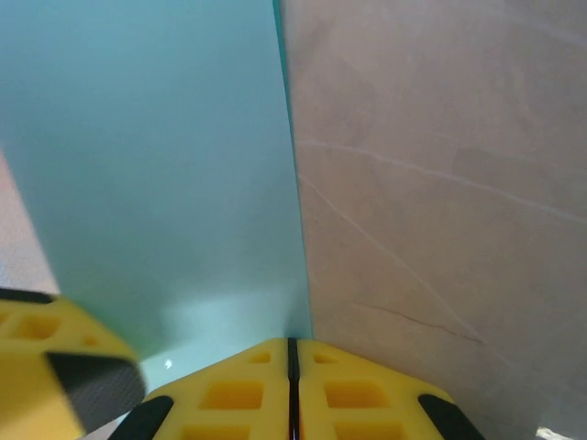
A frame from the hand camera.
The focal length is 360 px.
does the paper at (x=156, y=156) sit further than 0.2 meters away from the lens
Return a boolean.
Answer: false
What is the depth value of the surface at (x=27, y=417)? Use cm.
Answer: Approximately 8.8 centimeters.
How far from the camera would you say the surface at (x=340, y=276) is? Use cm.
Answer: Roughly 7.4 centimeters from the viewpoint.
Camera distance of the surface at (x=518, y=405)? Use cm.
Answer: Roughly 6.1 centimeters from the viewpoint.
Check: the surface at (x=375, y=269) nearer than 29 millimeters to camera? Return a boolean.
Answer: false
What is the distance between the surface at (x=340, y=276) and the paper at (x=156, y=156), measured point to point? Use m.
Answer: ~0.052 meters
